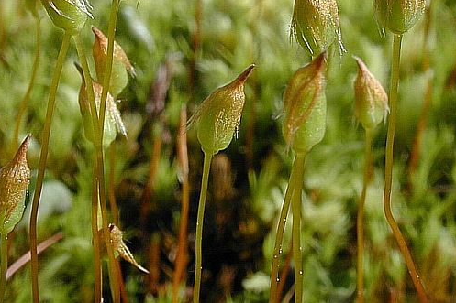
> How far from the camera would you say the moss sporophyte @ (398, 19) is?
~4.4 cm.
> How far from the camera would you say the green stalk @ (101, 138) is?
~4.6 cm.
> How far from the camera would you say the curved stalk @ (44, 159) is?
~4.7 cm.
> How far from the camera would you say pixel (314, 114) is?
~4.4 cm.
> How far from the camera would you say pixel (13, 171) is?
~4.6 cm.
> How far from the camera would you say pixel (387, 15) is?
~4.4 cm.
